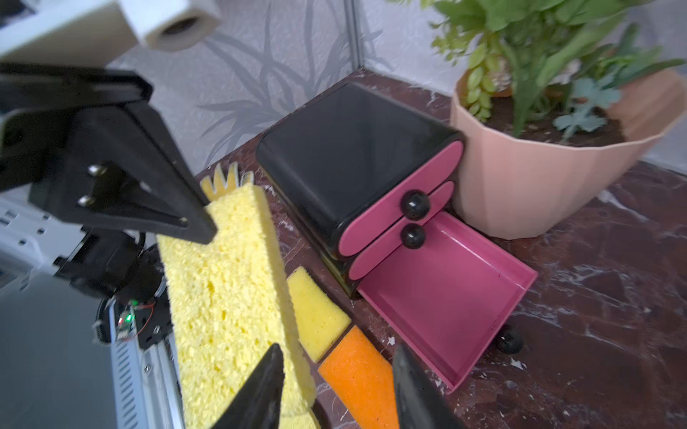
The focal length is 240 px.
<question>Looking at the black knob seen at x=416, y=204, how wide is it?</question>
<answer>29 millimetres</answer>
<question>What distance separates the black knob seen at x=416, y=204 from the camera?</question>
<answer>241 millimetres</answer>
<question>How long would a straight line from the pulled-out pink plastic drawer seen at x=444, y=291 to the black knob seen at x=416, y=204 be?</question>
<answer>157 millimetres</answer>
